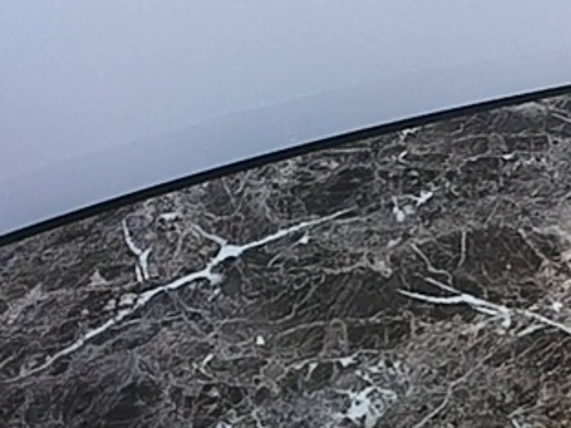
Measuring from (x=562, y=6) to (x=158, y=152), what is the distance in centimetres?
41.1

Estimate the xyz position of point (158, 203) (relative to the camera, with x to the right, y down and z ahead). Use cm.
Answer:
(-10.7, -0.9, 52.2)

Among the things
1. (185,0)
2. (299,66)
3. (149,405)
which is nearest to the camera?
(149,405)

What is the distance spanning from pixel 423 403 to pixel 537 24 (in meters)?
0.40

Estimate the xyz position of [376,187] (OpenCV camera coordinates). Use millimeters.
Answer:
(74, -22, 512)

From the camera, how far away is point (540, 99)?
591mm

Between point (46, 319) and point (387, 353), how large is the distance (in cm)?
25.2

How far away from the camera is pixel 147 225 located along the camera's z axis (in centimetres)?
50.5

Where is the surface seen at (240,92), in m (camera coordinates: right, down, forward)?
(-0.039, -0.103, 0.530)

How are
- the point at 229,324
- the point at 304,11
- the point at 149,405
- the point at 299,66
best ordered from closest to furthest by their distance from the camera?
1. the point at 149,405
2. the point at 229,324
3. the point at 304,11
4. the point at 299,66

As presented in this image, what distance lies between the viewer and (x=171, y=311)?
1.447 ft

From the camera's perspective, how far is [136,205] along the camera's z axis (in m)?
0.52

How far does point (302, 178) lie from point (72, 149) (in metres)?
0.20

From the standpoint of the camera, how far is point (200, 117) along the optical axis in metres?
0.54

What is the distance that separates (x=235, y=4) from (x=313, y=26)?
0.234 ft

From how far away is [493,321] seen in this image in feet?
1.34

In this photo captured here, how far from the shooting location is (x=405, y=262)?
45.4 centimetres

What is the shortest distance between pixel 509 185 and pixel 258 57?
235 mm

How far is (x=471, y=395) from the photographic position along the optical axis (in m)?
0.37

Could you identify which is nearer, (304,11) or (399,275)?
(399,275)

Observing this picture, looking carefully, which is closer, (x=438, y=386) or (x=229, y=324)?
(x=438, y=386)

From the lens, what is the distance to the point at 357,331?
415 mm

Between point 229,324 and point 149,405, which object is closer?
point 149,405
